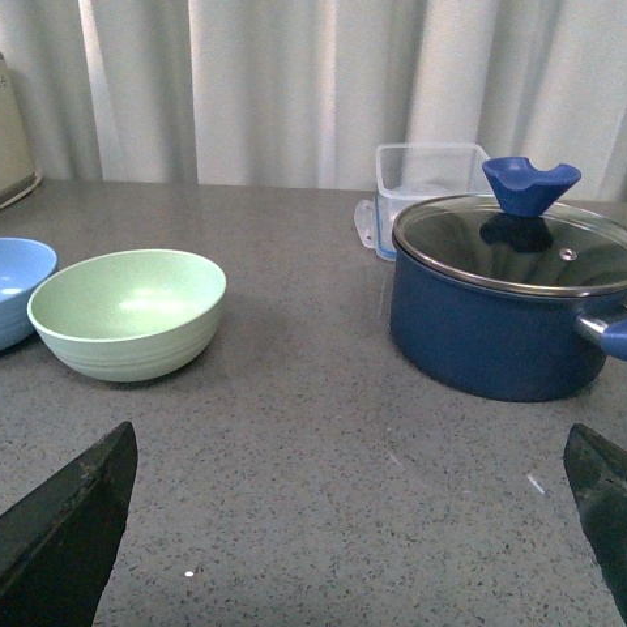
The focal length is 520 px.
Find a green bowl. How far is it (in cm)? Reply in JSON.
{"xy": [131, 314], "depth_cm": 42.4}
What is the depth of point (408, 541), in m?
0.26
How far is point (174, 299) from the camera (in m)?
0.43
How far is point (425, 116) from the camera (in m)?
0.68
